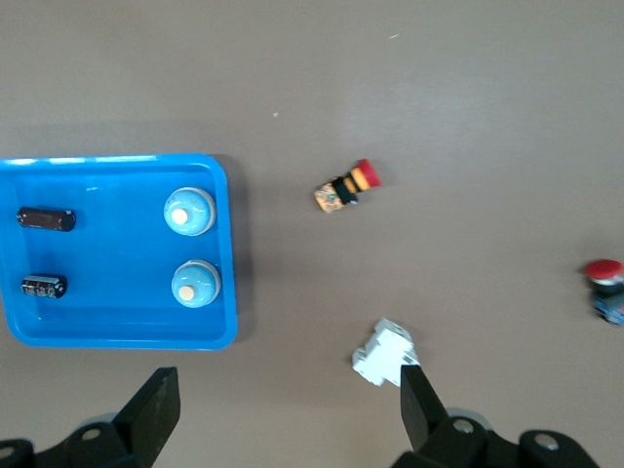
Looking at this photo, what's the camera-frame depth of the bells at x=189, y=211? 18.1 inches
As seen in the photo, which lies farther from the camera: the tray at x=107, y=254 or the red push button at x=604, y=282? the tray
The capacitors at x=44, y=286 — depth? 20.1 inches
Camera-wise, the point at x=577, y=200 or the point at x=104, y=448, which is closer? the point at x=104, y=448
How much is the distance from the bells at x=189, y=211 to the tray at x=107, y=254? 6.4 inches
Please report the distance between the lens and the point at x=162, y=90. 18.7 inches
